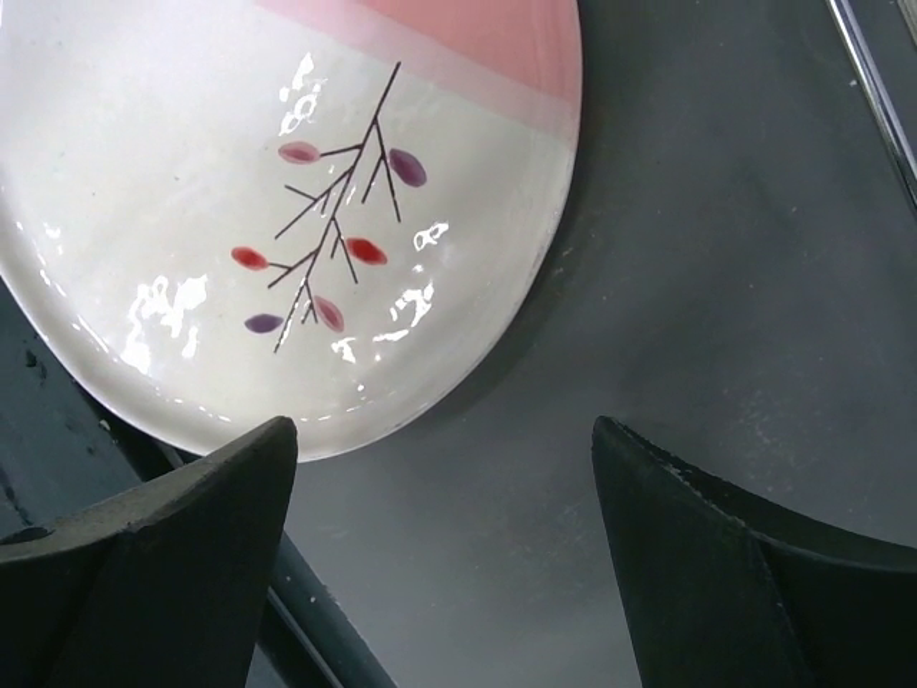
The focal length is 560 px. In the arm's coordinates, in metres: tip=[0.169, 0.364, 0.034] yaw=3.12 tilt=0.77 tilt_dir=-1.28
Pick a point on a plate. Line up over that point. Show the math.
Plate: at (278, 207)
Where the gripper would land: (465, 405)
Offset right in the picture ≈ -0.056 m
Offset up in the picture ≈ 0.059 m
Picture right, in the arm's axes = (cos(yaw), sin(yaw)) = (cos(3.12), sin(3.12)) = (-1.000, 0.022)
Picture up, in the arm's axes = (-sin(yaw), cos(yaw)) = (-0.022, -1.000)
Move = offset right × picture right + offset up × picture up = -0.056 × (-1.000, 0.022) + 0.059 × (-0.022, -1.000) = (0.055, -0.060) m
Goal = tip + move = (0.169, 0.364) + (0.055, -0.060) = (0.224, 0.304) m
Length of the move = √(0.055² + (-0.060)²) = 0.081 m
Lined up already (within 0.02 m)? 0.081 ≥ 0.02, so no
